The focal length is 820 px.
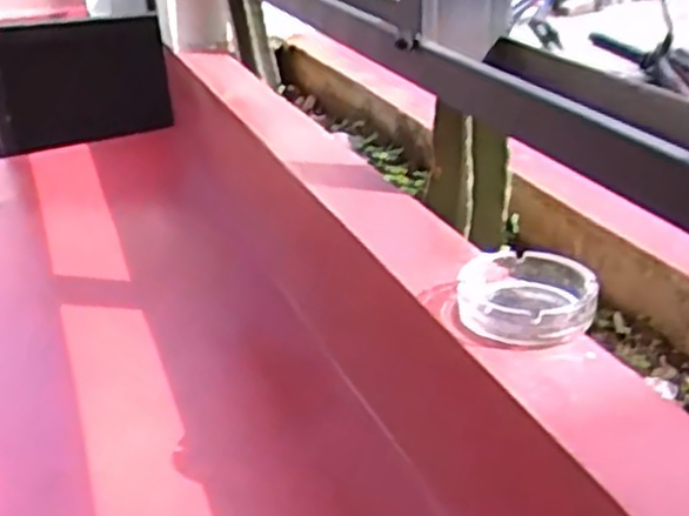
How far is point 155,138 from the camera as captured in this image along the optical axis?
5.671 feet

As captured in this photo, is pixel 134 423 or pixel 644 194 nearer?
pixel 644 194

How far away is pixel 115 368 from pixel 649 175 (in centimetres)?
76.5

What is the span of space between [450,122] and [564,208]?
0.151 m

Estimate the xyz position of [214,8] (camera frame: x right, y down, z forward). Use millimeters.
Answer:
(-271, -519, 1695)

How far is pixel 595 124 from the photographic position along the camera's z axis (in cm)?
42.5

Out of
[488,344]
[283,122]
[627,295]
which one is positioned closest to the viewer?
[488,344]

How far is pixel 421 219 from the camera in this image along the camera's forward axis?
34.34 inches

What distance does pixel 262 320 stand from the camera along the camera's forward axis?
112.7cm

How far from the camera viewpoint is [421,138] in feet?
3.798

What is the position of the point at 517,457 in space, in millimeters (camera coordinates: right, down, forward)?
(133, 154, 637)

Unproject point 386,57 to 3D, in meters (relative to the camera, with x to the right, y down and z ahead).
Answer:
(0.035, -0.168, 0.688)

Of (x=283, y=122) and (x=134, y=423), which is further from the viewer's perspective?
(x=283, y=122)

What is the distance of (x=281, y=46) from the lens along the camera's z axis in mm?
1715

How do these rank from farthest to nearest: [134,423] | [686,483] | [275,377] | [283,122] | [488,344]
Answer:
[283,122] → [275,377] → [134,423] → [488,344] → [686,483]

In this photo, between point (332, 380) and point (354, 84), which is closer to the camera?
point (332, 380)

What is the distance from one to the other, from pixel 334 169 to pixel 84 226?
2.248 feet

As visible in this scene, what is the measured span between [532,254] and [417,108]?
0.538 metres

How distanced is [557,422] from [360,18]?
1.238 ft

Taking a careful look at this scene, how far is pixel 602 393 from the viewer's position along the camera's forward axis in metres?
0.574

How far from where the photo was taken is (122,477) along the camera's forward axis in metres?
0.829

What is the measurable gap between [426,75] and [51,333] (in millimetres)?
710

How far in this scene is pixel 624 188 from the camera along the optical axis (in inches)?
16.42
